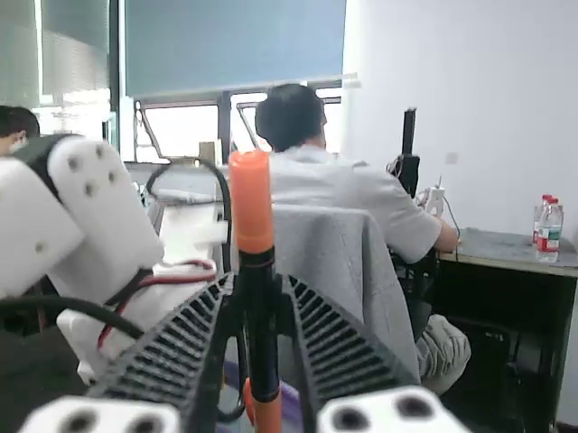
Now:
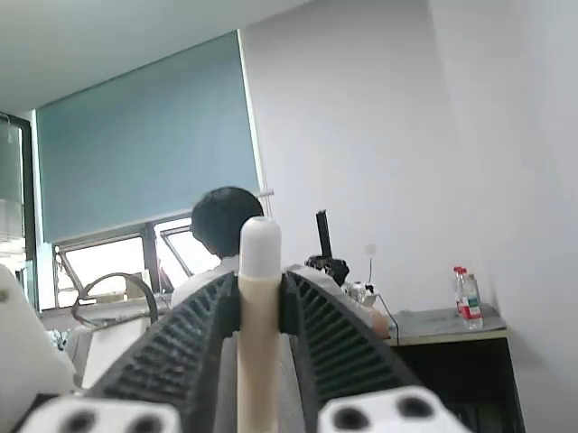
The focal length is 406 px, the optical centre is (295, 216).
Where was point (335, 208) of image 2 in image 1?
[423, 108]
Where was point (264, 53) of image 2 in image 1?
out of view
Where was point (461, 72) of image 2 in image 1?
out of view
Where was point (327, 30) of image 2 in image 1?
out of view
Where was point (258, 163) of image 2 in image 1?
[348, 43]
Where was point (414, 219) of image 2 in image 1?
[511, 134]
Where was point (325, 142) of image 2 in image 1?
[430, 28]
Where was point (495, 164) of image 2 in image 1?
out of view
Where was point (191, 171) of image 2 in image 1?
[275, 42]
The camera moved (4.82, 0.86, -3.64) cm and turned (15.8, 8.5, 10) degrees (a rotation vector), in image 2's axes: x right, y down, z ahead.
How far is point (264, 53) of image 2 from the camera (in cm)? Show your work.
Same point in image 1: out of view, so can't triangulate
Depth by eye ≈ 220.6 cm
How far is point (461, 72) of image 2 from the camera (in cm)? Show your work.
Same point in image 1: out of view, so can't triangulate
Depth by eye ≈ 177.7 cm
